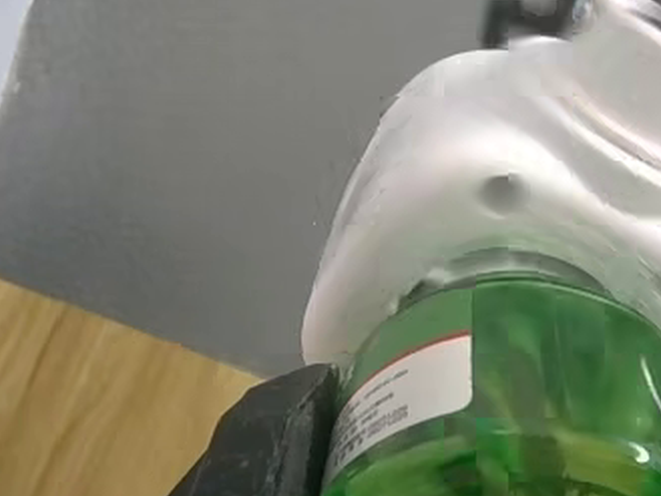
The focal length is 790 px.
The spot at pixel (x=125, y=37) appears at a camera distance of 25.4 inches.
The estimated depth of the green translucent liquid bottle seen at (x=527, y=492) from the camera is 2.8 inches.
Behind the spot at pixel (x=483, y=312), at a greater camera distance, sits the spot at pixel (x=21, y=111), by 22.5 inches.
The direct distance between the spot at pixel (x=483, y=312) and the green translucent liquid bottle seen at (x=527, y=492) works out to 0.8 inches.
